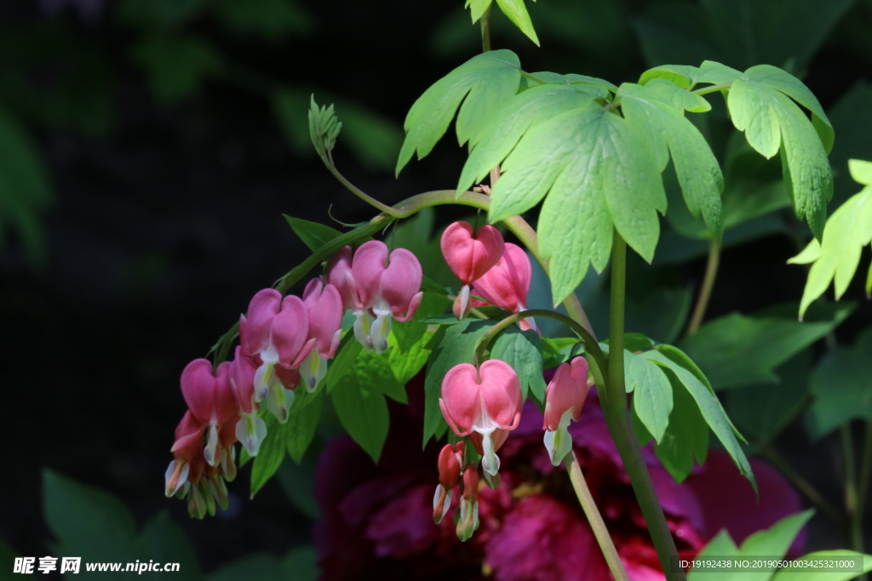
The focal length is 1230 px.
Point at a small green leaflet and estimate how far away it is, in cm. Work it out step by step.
Location: (584, 190)
Opposite edges: (577, 109), (577, 285)
Size in the image = 285 - 109 = 176 px
Physical size ≈ 5.2 cm
Distance = focal length * physical size / size in the image = 1230 * 5.2 / 176 = 36.3 cm
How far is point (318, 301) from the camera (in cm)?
39.6
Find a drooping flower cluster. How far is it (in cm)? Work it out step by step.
Location: (281, 363)
Opposite edges: (166, 478), (401, 248)
Size in the image = sqrt((401 - 166)^2 + (478 - 248)^2) = 329 px
Physical size ≈ 10.7 cm
Distance = focal length * physical size / size in the image = 1230 * 10.7 / 329 = 40.0 cm
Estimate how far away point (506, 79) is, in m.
0.39
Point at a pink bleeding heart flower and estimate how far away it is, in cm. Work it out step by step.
Location: (276, 344)
Opposite edges: (276, 290), (281, 423)
Size in the image = sqrt((281 - 276)^2 + (423 - 290)^2) = 133 px
Physical size ≈ 4.2 cm
Distance = focal length * physical size / size in the image = 1230 * 4.2 / 133 = 38.8 cm
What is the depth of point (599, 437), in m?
0.50
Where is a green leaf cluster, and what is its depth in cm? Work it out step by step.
Location: (679, 409)
Opposite edges: (631, 352), (755, 489)
Size in the image = sqrt((755 - 631)^2 + (489 - 352)^2) = 185 px
Physical size ≈ 6.2 cm
Distance = focal length * physical size / size in the image = 1230 * 6.2 / 185 = 41.2 cm
